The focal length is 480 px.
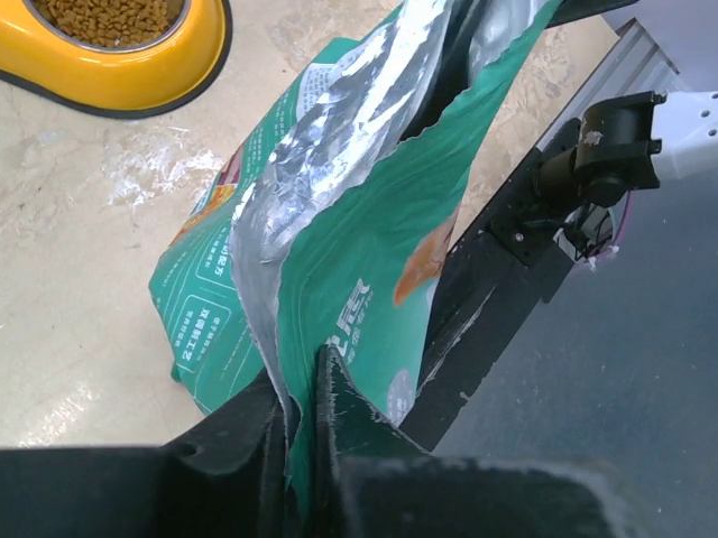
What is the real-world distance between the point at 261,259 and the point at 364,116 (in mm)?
39

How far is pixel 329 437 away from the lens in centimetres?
7.9

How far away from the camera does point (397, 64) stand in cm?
11.0

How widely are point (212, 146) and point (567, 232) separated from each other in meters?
0.405

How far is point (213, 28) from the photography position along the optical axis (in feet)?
1.496

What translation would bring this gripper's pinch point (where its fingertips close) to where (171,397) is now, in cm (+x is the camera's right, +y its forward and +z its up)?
(-14.8, 26.1, -8.6)

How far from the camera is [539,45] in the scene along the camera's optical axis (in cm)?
61.6

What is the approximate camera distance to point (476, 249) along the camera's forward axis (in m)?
0.531

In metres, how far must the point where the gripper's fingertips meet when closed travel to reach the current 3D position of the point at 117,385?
0.321

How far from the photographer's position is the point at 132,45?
1.312 ft

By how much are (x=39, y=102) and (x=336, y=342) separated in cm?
41.7

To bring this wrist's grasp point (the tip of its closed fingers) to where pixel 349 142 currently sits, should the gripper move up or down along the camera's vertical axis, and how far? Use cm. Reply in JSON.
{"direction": "up", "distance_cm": 5.3}

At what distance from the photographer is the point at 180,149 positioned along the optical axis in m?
0.444

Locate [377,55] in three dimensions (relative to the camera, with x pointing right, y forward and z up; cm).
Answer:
(0.4, 11.1, 4.9)

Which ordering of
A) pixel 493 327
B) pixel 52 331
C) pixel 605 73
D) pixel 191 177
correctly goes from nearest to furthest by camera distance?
pixel 52 331, pixel 191 177, pixel 493 327, pixel 605 73

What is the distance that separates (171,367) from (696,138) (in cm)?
47.8

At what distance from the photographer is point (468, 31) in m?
0.121

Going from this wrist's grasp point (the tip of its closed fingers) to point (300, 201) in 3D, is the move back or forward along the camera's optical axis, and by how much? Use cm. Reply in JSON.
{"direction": "back", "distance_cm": 4.5}

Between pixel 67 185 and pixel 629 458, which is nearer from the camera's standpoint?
pixel 67 185

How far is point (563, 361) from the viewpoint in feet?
1.792

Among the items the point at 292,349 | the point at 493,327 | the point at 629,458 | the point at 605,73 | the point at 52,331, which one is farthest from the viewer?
the point at 605,73

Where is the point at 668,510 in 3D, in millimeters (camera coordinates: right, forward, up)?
(355, 564, -278)

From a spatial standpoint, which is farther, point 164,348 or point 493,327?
point 493,327

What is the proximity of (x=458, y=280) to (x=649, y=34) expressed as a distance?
474 millimetres

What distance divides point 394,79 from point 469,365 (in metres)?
0.433

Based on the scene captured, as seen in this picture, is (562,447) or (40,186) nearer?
(40,186)

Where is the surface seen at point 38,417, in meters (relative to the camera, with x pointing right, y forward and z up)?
(-0.259, 0.372, -0.120)
